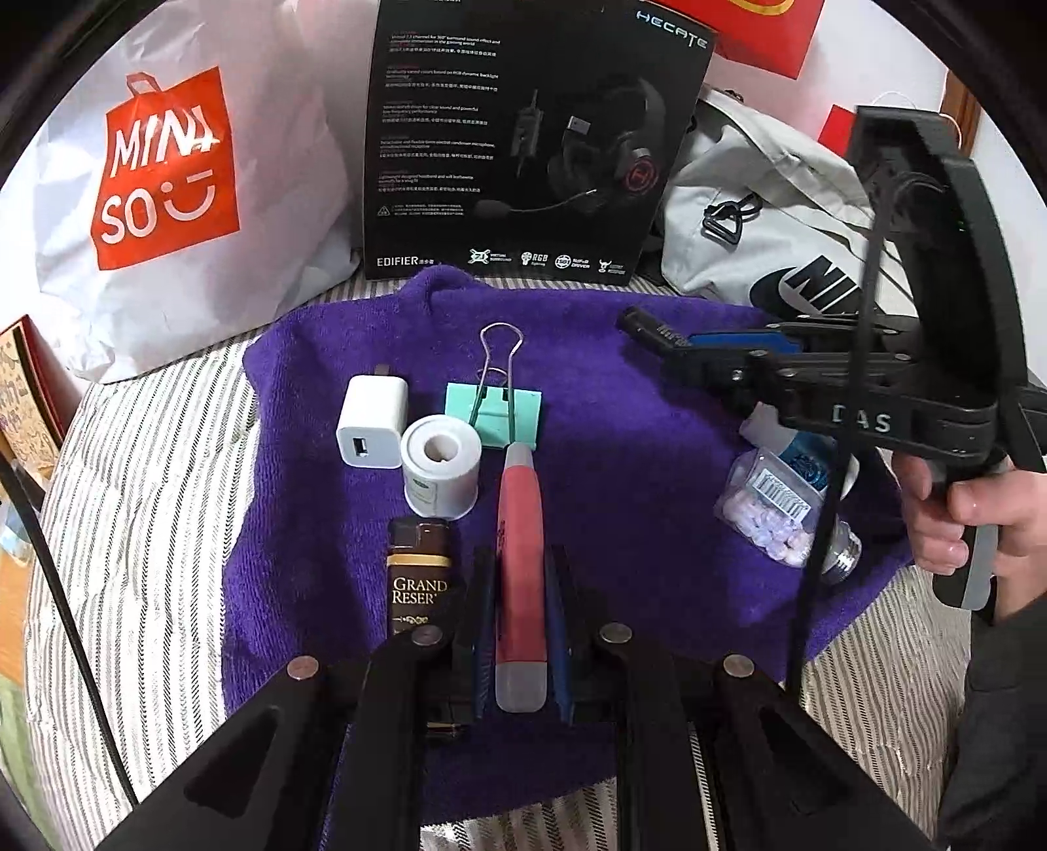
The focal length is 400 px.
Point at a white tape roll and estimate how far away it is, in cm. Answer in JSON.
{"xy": [441, 465], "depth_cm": 13.5}
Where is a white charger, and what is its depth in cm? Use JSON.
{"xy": [370, 419], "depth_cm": 14.4}
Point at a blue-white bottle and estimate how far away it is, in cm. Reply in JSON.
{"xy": [802, 459], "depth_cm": 18.1}
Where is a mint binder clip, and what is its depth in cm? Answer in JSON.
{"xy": [495, 413], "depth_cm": 17.2}
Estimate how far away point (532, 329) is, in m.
0.21
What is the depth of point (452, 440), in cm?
14.2
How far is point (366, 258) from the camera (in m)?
0.23
